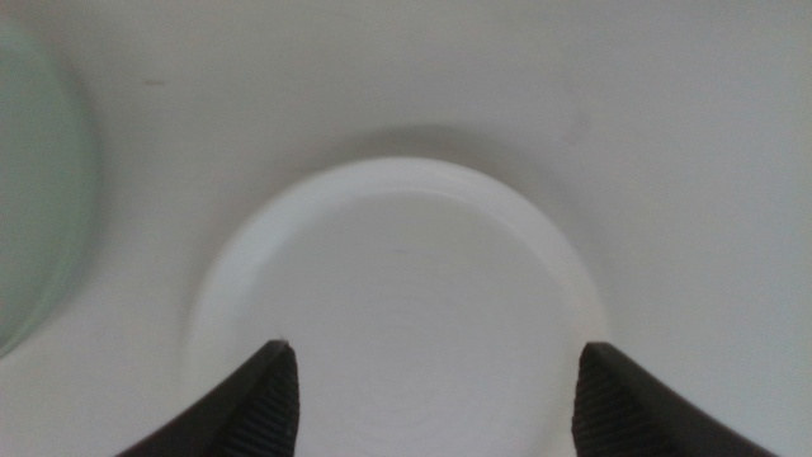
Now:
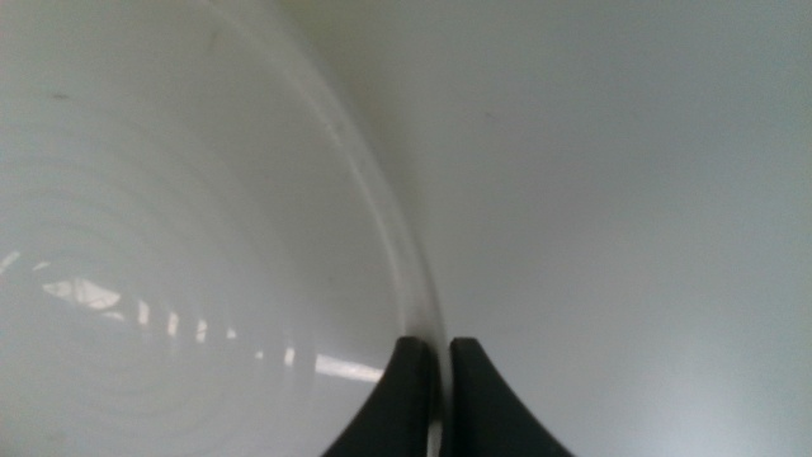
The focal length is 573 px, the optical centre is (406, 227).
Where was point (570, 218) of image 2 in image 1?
[641, 289]
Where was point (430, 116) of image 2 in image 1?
[558, 238]
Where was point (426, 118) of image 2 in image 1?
[556, 239]
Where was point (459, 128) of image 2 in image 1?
[573, 244]
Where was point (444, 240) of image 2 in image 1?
[572, 308]
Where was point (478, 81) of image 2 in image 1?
[580, 220]
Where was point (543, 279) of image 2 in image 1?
[633, 328]
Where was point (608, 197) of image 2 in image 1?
[660, 275]
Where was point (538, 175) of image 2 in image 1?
[619, 266]
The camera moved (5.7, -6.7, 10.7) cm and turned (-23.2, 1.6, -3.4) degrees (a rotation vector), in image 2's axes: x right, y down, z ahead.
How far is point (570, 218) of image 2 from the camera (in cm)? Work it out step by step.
Same point in image 1: (641, 289)
Lens distortion: small
Corrected for the turn = (641, 289) rotated by (23.2, -1.6, 3.4) degrees = (633, 66)
Parallax in y = 66 - 218 = -152 px
Pixels from centre = 66 - 227 = -161 px
Depth = (focal length * move down - pixels from centre * move ahead) / parallax = (573 * (-6.7) - (-161) * 10.7) / (-152) = (-3839.1 - (-1722.7)) / (-152) = -2116.4 / (-152) = 13.9 cm
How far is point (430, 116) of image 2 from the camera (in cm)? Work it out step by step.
Same point in image 1: (558, 238)
Lens distortion: small
Corrected for the turn = (558, 238) rotated by (23.2, -1.6, 3.4) degrees = (558, 5)
Parallax in x = 558 - 430 = 128 px
Pixels from centre = 558 - 406 = 152 px
Depth = (focal length * move right - pixels from centre * move ahead) / parallax = (573 * 5.7 - 152 * 10.7) / 128 = (3266.1 - 1626.4) / 128 = 1639.7 / 128 = 12.8 cm
